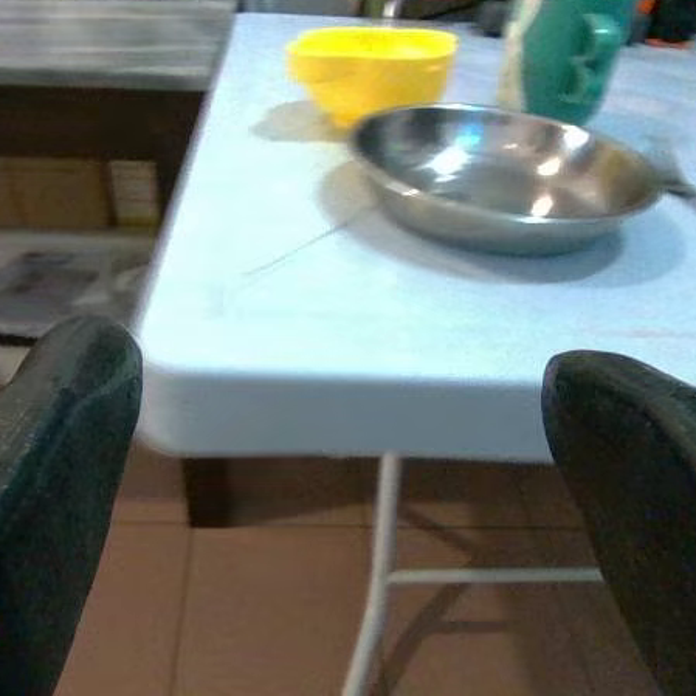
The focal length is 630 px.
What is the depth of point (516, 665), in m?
0.86
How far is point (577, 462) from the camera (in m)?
0.09
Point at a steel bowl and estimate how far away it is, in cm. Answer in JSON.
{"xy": [478, 177], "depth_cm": 36.2}
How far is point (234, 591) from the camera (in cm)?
91.3
